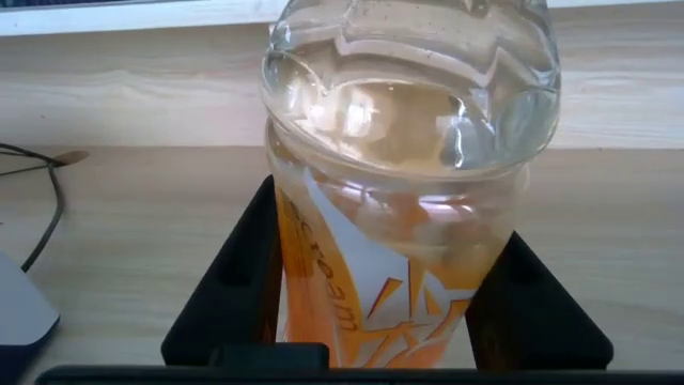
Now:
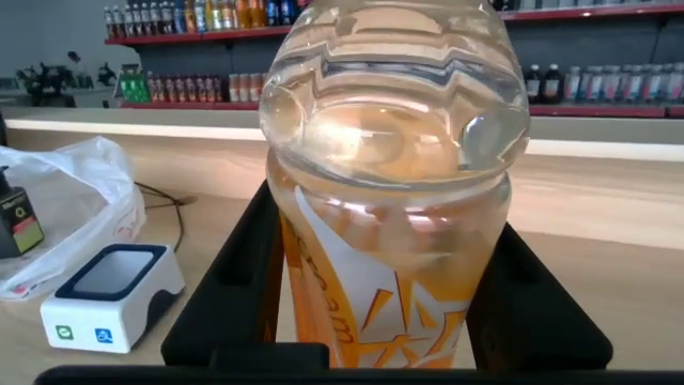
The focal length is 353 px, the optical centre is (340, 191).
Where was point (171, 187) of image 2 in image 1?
[44, 142]
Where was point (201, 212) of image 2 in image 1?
[93, 173]
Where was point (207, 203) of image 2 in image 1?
[103, 159]
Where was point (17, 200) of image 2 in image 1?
out of view
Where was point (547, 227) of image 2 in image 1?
[618, 139]
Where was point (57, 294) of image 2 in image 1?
out of view
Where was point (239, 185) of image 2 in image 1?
[153, 127]
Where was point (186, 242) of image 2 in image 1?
[68, 221]
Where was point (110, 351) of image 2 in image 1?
out of view
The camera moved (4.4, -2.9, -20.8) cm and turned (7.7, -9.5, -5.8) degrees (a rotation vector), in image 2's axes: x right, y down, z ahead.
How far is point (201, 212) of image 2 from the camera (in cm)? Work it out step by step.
Same point in image 1: (93, 173)
Lens distortion: small
Without the rotation = (93, 173) rotated by (-7.7, 9.5, 5.8) degrees = (173, 200)
Parallax in x = 173 - 201 = -28 px
Pixels from centre = 173 - 340 = -167 px
Depth = (focal length * move right - pixels from centre * move ahead) / parallax = (353 * 4.4 - (-167) * (-20.8)) / (-28) = (1553.2 - 3473.6) / (-28) = -1920.4 / (-28) = 68.6 cm
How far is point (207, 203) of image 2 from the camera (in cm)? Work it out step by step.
Same point in image 1: (103, 159)
Lens distortion: small
Without the rotation = (103, 159) rotated by (-7.7, 9.5, 5.8) degrees = (183, 189)
Parallax in x = 183 - 207 = -24 px
Pixels from centre = 183 - 340 = -157 px
Depth = (focal length * move right - pixels from centre * move ahead) / parallax = (353 * 4.4 - (-157) * (-20.8)) / (-24) = (1553.2 - 3265.6) / (-24) = -1712.4 / (-24) = 71.4 cm
